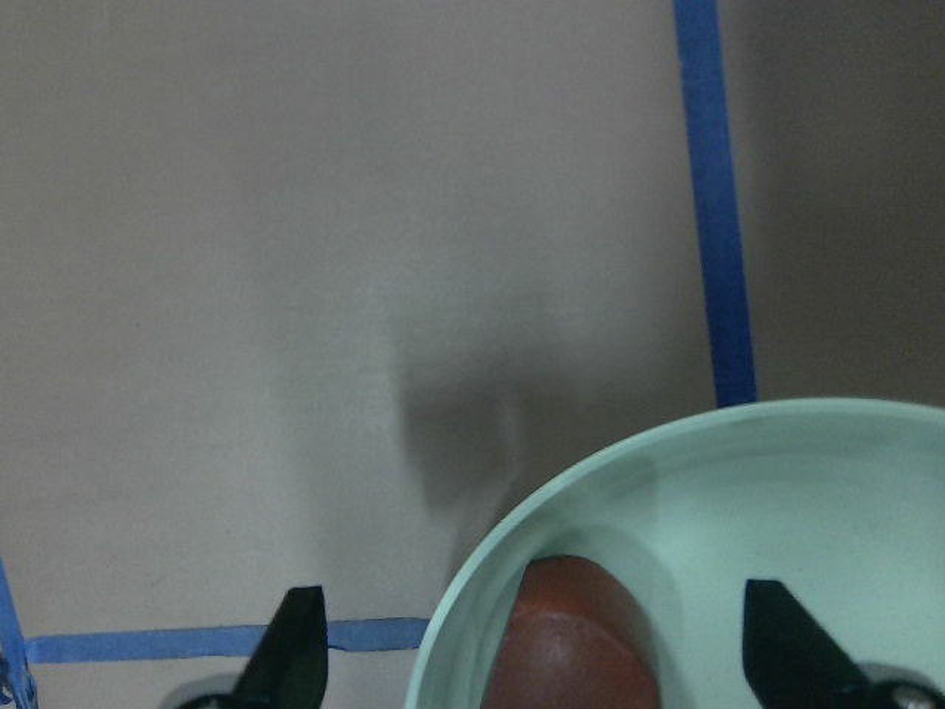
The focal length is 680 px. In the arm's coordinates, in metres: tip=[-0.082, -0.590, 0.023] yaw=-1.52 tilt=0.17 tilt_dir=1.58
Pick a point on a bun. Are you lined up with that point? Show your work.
Bun: at (569, 641)
Going straight down, the gripper lands at: (529, 602)
Error right in the image ≈ 0.009 m
Error up in the image ≈ -0.003 m
Image right, in the arm's axes = (cos(yaw), sin(yaw)) = (cos(-1.52), sin(-1.52)) = (0.051, -0.999)
Image up, in the arm's axes = (-sin(yaw), cos(yaw)) = (0.999, 0.051)
Move = error right × image right + error up × image up = 0.009 × (0.051, -0.999) + (-0.003) × (0.999, 0.051) = (-0.003, -0.009) m
Goal = tip + move = (-0.082, -0.590) + (-0.003, -0.009) = (-0.085, -0.599) m
Distance to move = √((-0.003)² + (-0.009)²) = 0.009 m
Lined up (within 0.02 m)? 0.009 < 0.02, so yes
